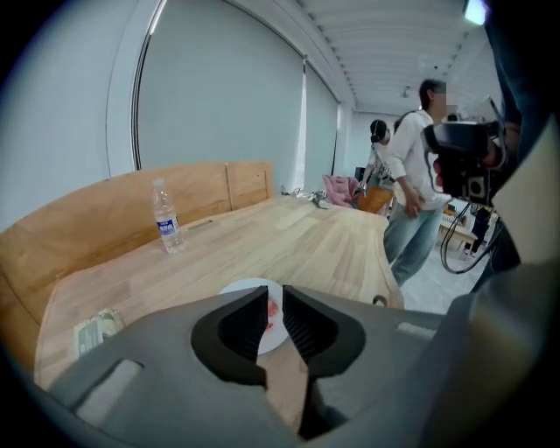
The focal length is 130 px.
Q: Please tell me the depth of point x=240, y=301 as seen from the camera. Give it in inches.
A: Point x=240, y=301 appears at a camera distance of 3.1 inches.
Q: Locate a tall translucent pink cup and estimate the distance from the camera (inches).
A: I can't tell, because I don't see any tall translucent pink cup.
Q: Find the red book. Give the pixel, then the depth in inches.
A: I can't answer that: there isn't a red book in the photo.
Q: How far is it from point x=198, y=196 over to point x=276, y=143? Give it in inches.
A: Point x=198, y=196 and point x=276, y=143 sit about 43.1 inches from each other.
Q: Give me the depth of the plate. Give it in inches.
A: The plate appears at a camera distance of 10.5 inches.
